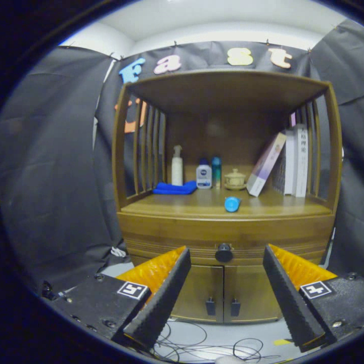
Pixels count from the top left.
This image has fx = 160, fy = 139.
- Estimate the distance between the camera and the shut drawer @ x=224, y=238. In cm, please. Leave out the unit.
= 32.3
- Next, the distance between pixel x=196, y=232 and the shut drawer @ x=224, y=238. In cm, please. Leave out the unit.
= 6.1
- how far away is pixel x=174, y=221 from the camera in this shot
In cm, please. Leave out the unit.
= 34.9
